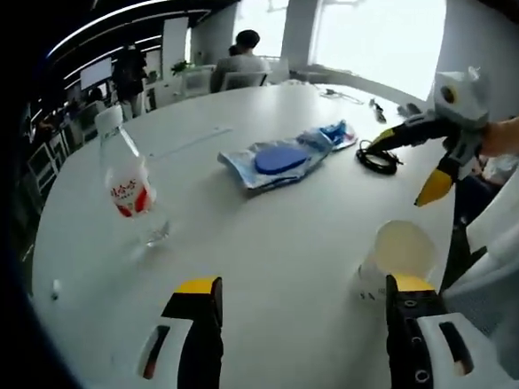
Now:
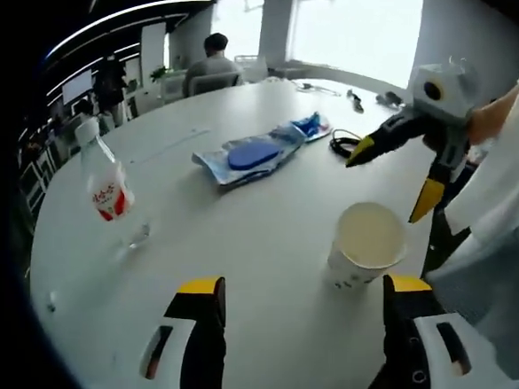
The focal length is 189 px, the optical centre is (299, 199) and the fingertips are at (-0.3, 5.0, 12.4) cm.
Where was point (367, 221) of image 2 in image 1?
[403, 239]
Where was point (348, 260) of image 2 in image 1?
[380, 274]
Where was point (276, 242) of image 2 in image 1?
[304, 252]
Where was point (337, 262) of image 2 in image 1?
[369, 275]
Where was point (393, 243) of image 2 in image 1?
[424, 260]
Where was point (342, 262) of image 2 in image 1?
[373, 276]
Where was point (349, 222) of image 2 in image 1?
[386, 239]
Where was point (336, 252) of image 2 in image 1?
[371, 266]
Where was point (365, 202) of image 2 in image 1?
[400, 220]
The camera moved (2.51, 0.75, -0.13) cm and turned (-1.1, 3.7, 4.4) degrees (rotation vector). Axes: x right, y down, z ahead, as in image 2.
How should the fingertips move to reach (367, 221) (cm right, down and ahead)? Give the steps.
Match in image 1: (403, 239)
Lens distortion: too large to triangulate
Depth ≈ 16.3 cm
Right of the camera ≈ 6.2 cm
Down from the camera ≈ 2.0 cm
Offset = (right, down, depth) - fingertips = (6.2, 2.0, 16.3) - (-0.3, 5.0, 12.4) = (6.5, -3.0, 3.9) cm
Between the fingers? no
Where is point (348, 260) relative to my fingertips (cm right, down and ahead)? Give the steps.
Match in image 1: (380, 274)
Lens distortion: too large to triangulate
Depth ≈ 13.5 cm
Right of the camera ≈ 3.7 cm
Down from the camera ≈ 4.6 cm
Offset = (right, down, depth) - fingertips = (3.7, 4.6, 13.5) - (-0.3, 5.0, 12.4) = (4.0, -0.4, 1.1) cm
Between the fingers? maybe
